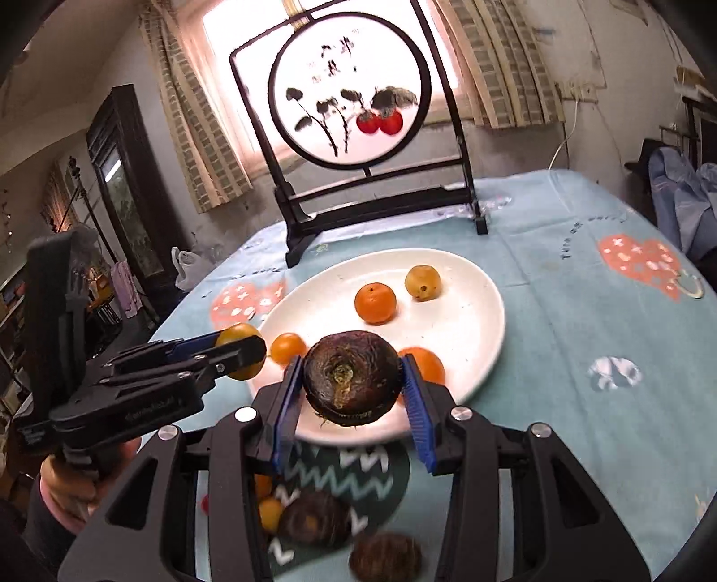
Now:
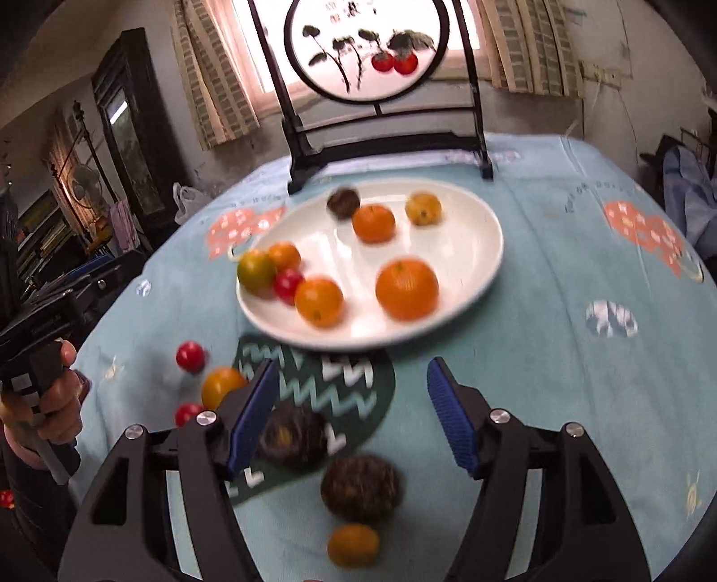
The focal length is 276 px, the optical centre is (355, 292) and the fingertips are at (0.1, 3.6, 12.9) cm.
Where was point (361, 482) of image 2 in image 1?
[385, 556]
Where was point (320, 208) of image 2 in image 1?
[319, 287]
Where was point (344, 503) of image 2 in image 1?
[372, 575]
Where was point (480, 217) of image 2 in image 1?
[479, 284]
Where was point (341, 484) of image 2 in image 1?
[367, 559]
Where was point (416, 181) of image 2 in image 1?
[413, 247]
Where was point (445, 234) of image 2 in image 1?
[447, 306]
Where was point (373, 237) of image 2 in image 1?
[376, 319]
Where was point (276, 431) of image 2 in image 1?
[303, 518]
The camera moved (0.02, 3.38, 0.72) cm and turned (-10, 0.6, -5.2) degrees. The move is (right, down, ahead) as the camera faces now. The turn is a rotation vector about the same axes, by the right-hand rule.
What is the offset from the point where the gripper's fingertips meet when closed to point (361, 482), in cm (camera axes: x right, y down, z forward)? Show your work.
In image 1: (385, 556)
Lens distortion: too large to triangulate
Depth ≈ 11.7 cm
Right of the camera ≈ 0.3 cm
Down from the camera ≈ 9.7 cm
Offset = (right, down, depth) - fingertips = (0.3, 9.7, 11.7) - (0.1, 3.6, 12.9) = (0.2, 6.1, -1.2) cm
Is that point where the fingertips would close? no
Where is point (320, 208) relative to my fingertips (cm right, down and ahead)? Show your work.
In image 1: (319, 287)
Lens distortion: too large to triangulate
Depth ≈ 34.6 cm
Right of the camera ≈ -4.5 cm
Down from the camera ≈ -10.9 cm
Offset = (right, down, depth) - fingertips = (-4.5, -10.9, 34.6) - (0.1, 3.6, 12.9) = (-4.6, -14.5, 21.7) cm
Is that point where the fingertips would close? no
